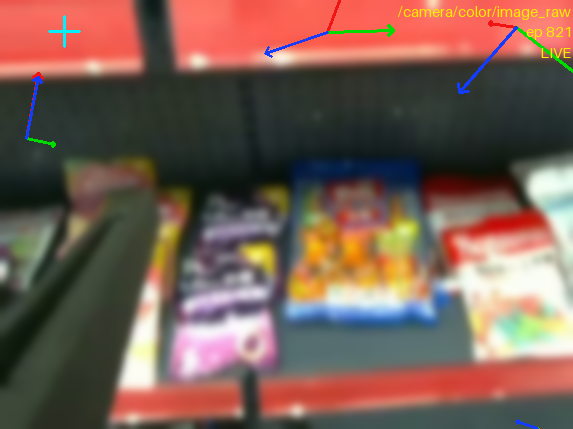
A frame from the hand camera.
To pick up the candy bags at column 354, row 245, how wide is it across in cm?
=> I'd estimate 14.8 cm.
